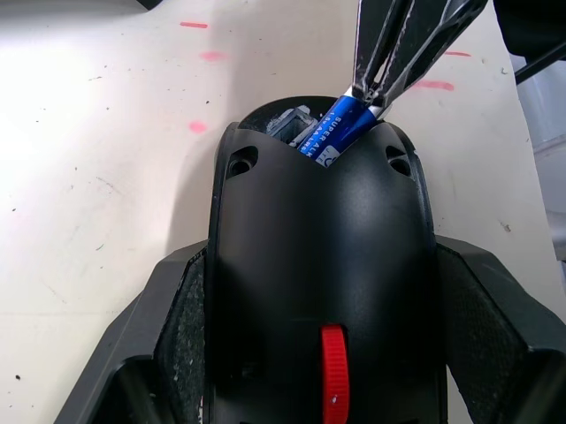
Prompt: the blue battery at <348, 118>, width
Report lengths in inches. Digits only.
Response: 0.4

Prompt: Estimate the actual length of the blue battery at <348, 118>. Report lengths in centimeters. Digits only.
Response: 2.1

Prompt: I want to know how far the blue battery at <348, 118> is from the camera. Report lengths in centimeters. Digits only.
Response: 9.7

